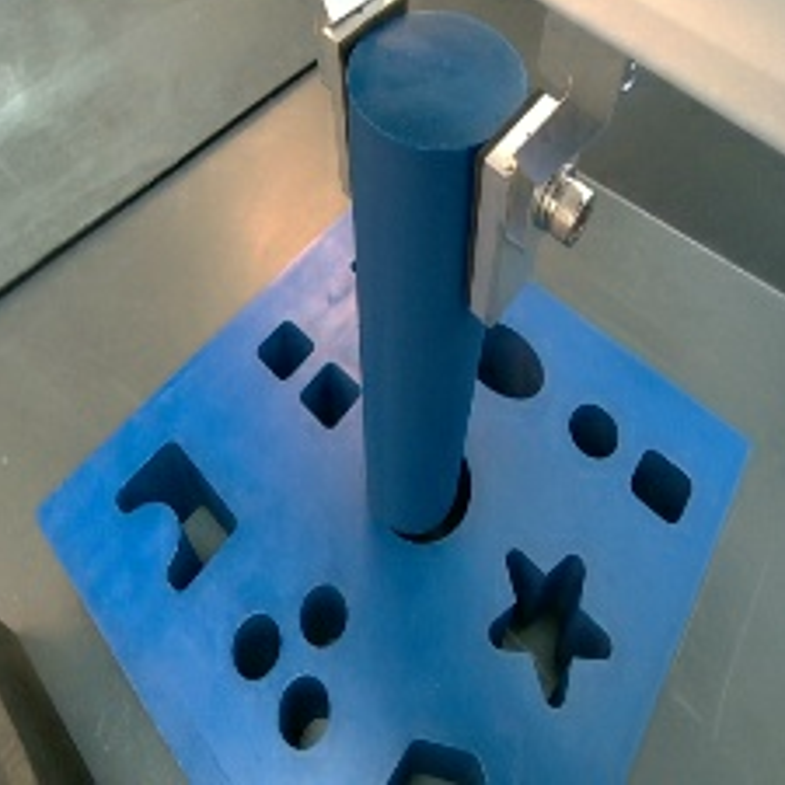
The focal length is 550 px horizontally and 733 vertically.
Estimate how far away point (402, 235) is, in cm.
11.8
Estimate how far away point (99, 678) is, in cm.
24.3
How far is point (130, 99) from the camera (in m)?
0.408
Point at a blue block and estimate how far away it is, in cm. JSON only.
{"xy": [228, 556], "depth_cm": 22.3}
